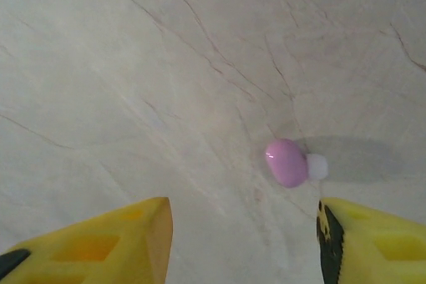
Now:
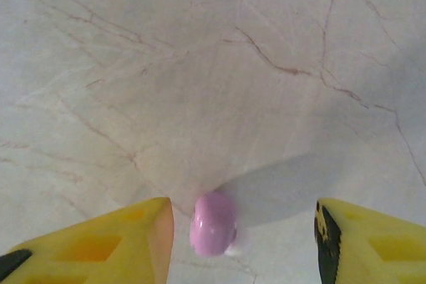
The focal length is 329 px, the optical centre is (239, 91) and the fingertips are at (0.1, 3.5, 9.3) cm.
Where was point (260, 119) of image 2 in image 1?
[390, 98]
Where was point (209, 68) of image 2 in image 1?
[364, 48]
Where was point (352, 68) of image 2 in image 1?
out of view
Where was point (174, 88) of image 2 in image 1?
[337, 55]
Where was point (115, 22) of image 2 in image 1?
[315, 1]
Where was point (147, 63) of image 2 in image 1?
[325, 33]
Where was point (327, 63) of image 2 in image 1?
out of view
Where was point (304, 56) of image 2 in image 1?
out of view
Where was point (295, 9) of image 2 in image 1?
out of view
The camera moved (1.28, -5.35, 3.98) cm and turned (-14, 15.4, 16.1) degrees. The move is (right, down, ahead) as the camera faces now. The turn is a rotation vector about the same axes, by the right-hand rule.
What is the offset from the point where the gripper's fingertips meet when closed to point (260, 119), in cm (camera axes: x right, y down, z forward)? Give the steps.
Same point in image 1: (390, 98)
Lens distortion: small
Corrected for the turn = (390, 98) rotated by (14, -15.4, -16.1) degrees = (282, -9)
Shift in y = -9 - 119 = -128 px
Pixels from centre = -9 - 91 = -100 px
Depth = (focal length × move down - pixels from centre × move ahead) / shift = (329 × (-5.35) - (-100) × 3.98) / (-128) = (-1760.15 - (-398)) / (-128) = -1362.15 / (-128) = 10.6 cm
Right of the camera = (x - centre x) × depth / focal length = (260 - 239) × 10.6 / 329 = 0.7 cm
Down from the camera = (y - centre y) × depth / focal length = (119 - 91) × 10.6 / 329 = 0.9 cm
Offset = (right, down, depth) - fingertips = (0.7, 0.9, 10.6) - (0.1, 3.5, 9.3) = (0.6, -2.6, 1.3) cm
Between the fingers? no
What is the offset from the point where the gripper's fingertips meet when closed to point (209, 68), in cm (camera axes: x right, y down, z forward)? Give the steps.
Same point in image 1: (364, 48)
Lens distortion: small
Corrected for the turn = (364, 48) rotated by (14, -15.4, -16.1) degrees = (248, -55)
Shift in y = -55 - 68 = -123 px
Pixels from centre = -55 - 91 = -146 px
Depth = (focal length × move down - pixels from centre × move ahead) / shift = (329 × (-5.35) - (-146) × 3.98) / (-123) = (-1760.15 - (-581.08)) / (-123) = -1179.07 / (-123) = 9.6 cm
Right of the camera = (x - centre x) × depth / focal length = (209 - 239) × 9.6 / 329 = -0.9 cm
Down from the camera = (y - centre y) × depth / focal length = (68 - 91) × 9.6 / 329 = -0.7 cm
Offset = (right, down, depth) - fingertips = (-0.9, -0.7, 9.6) - (0.1, 3.5, 9.3) = (-1.0, -4.2, 0.3) cm
Between the fingers? no
